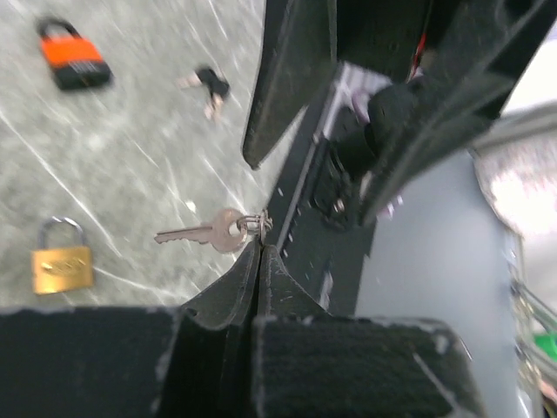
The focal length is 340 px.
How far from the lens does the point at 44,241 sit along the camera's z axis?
0.257 meters

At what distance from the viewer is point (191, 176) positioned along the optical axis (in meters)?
0.346

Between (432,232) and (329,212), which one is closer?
(329,212)

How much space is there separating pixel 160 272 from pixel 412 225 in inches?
15.52

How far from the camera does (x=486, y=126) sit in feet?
0.480

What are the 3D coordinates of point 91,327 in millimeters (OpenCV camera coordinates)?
(-18, 11, 33)

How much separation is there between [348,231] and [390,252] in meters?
0.083

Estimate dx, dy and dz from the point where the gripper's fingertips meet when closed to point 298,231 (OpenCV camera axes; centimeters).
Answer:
(3.0, 0.6, 25.1)

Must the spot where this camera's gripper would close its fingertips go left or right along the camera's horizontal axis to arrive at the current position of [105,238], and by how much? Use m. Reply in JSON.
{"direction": "left", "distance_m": 0.137}

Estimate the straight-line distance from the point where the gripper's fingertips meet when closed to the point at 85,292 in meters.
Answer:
0.187

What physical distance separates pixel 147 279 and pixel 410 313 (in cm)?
35.1

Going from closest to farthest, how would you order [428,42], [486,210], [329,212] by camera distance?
[428,42], [329,212], [486,210]

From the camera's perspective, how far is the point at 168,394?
35 mm

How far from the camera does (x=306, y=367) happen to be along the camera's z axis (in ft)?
0.102

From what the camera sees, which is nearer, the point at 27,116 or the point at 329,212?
the point at 27,116

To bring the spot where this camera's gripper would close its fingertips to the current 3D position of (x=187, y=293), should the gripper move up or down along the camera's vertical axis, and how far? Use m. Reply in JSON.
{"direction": "down", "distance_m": 0.057}

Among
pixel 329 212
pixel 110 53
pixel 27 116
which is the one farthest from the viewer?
pixel 329 212

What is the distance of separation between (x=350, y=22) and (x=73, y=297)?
0.263m

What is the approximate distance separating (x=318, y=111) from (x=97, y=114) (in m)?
0.302

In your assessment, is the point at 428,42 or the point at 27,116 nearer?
the point at 428,42

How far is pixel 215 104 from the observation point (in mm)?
388

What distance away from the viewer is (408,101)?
14.43 inches

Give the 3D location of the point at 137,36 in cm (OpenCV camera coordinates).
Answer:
(-15.1, -18.8, 36.2)

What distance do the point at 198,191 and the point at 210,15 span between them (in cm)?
24.8

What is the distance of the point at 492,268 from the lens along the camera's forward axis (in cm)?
64.6

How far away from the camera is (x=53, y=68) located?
286 millimetres

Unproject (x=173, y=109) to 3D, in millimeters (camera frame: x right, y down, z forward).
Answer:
(-110, -108, 359)
